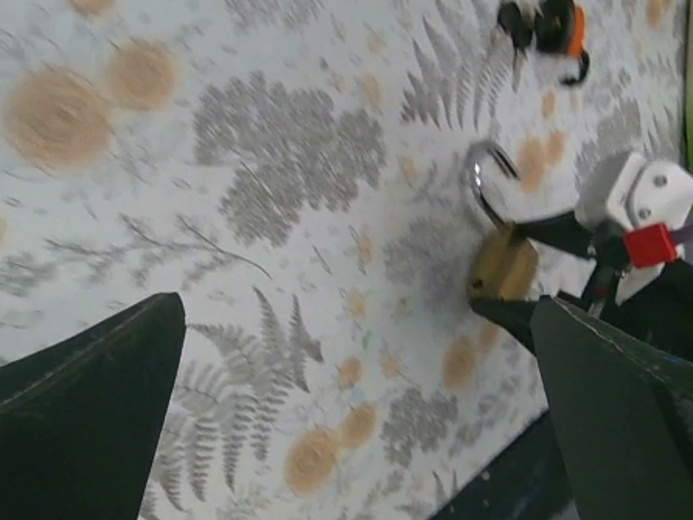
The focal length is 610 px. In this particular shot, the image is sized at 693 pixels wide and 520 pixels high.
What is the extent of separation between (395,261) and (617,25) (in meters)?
0.361

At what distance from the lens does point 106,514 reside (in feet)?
0.359

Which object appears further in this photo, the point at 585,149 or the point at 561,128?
the point at 585,149

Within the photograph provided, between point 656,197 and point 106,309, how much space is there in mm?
262

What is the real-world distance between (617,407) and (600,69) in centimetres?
53.2

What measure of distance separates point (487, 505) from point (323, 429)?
0.232 m

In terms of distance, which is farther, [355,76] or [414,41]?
[414,41]

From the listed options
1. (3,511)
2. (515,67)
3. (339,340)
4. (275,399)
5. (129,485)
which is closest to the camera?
(3,511)

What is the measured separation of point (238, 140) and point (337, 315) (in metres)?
0.124

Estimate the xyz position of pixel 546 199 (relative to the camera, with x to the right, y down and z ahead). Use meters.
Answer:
(0.172, -0.052, 0.519)

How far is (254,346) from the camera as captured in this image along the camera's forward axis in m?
0.330

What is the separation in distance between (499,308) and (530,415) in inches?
7.34

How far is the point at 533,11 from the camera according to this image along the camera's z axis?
1.510 ft

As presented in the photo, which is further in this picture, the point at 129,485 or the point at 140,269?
the point at 140,269

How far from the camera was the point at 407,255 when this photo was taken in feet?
1.325

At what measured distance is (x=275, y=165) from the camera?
1.053 feet

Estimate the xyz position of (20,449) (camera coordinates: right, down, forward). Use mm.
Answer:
(-43, 25, 82)

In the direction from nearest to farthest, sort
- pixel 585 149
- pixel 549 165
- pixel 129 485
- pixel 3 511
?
pixel 3 511, pixel 129 485, pixel 549 165, pixel 585 149

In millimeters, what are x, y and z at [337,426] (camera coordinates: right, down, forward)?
(-5, 103, 383)

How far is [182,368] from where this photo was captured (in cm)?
30.2

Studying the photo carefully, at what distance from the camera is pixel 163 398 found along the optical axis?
139 mm

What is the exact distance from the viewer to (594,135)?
1.847 ft

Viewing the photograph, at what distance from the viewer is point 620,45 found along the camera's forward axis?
57.6 centimetres
